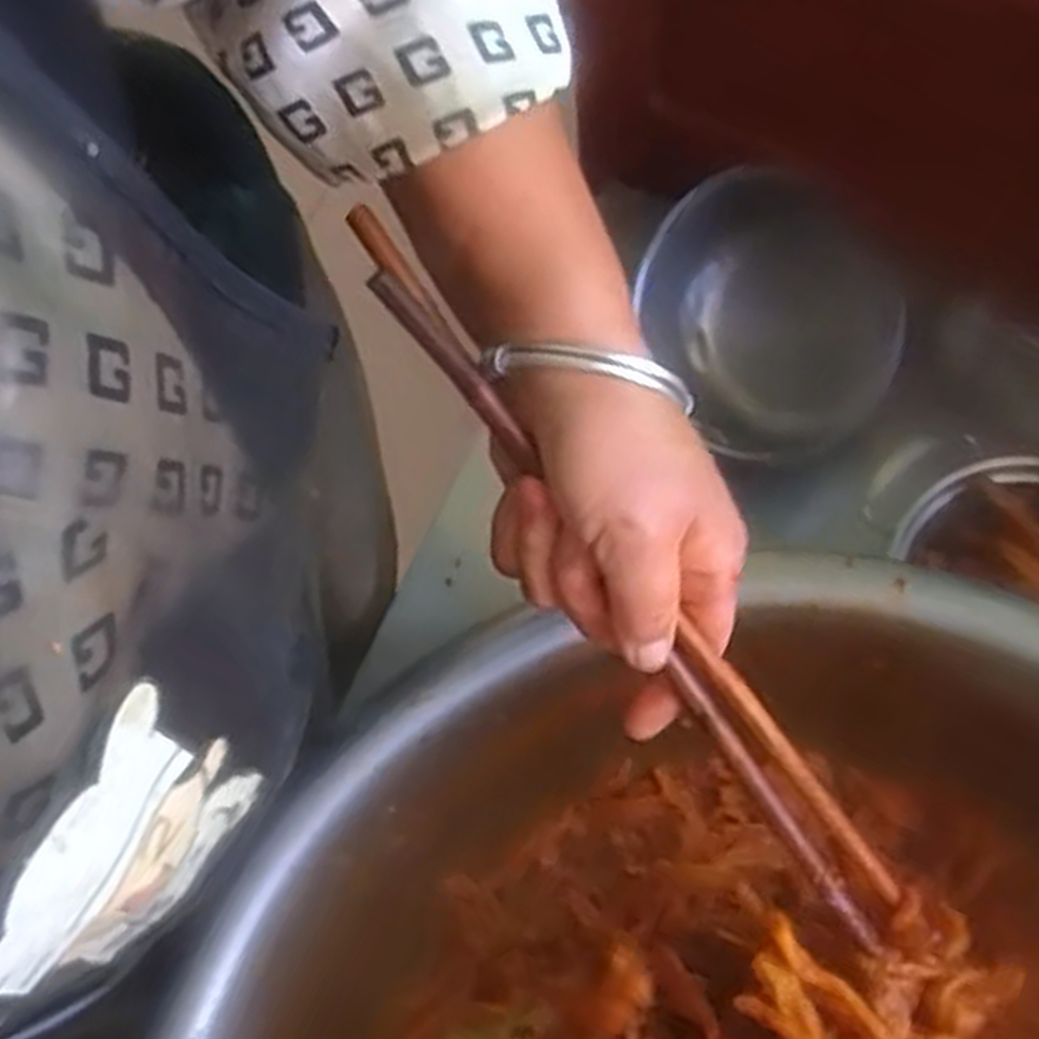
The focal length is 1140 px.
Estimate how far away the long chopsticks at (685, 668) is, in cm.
38.9
